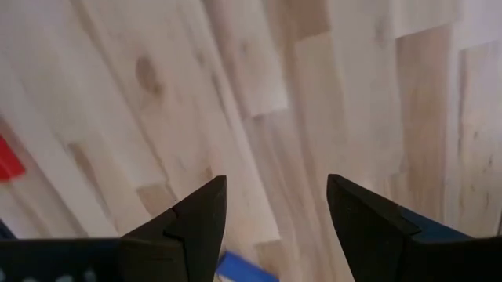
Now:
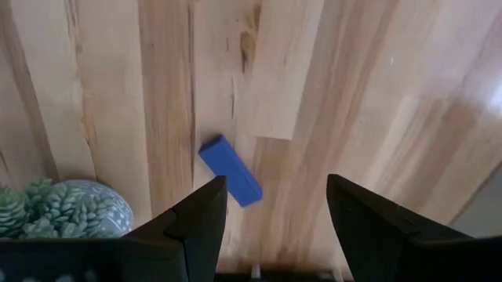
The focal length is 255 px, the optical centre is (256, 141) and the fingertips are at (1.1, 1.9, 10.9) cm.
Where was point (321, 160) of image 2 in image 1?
[314, 246]
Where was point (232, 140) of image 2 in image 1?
[238, 252]
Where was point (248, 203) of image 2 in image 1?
out of view
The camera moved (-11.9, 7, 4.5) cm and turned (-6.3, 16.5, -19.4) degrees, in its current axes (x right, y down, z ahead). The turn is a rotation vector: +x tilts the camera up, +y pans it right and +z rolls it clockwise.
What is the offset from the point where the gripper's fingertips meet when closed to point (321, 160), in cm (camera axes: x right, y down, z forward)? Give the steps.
Same point in image 1: (314, 246)
Lens distortion: small
With the camera's turn undone = (314, 246) rotated by (6.3, -16.5, 19.4) degrees = (208, 215)
Shift in x = 208 - 321 = -113 px
Pixels from centre = 208 - 256 = -48 px
Depth = (focal length · move right - pixels from centre · move ahead) / shift = (255 · (-11.9) - (-48) · 4.5) / (-113) = (-3034.5 - (-216)) / (-113) = -2818.5 / (-113) = 24.9 cm
Right of the camera = (x - centre x) · depth / focal length = (321 - 256) · 24.9 / 255 = 6.3 cm
Down from the camera = (y - centre y) · depth / focal length = (160 - 141) · 24.9 / 255 = 1.9 cm
Offset = (right, down, depth) - fingertips = (6.3, 1.9, 24.9) - (1.1, 1.9, 10.9) = (5.2, 0.0, 14.0) cm
Between the fingers? no
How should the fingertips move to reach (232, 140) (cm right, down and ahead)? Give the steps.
Same point in image 1: (238, 252)
Lens distortion: small
With the camera's turn undone = (238, 252) rotated by (6.3, -16.5, 19.4) degrees = (130, 203)
Shift in x = 130 - 232 = -102 px
Pixels from centre = 130 - 256 = -126 px
Depth = (focal length · move right - pixels from centre · move ahead) / shift = (255 · (-11.9) - (-126) · 4.5) / (-102) = (-3034.5 - (-567)) / (-102) = -2467.5 / (-102) = 24.2 cm
Right of the camera = (x - centre x) · depth / focal length = (232 - 256) · 24.2 / 255 = -2.3 cm
Down from the camera = (y - centre y) · depth / focal length = (140 - 141) · 24.2 / 255 = -0.1 cm
Offset = (right, down, depth) - fingertips = (-2.3, -0.1, 24.2) - (1.1, 1.9, 10.9) = (-3.4, -2.0, 13.3) cm
Between the fingers? no
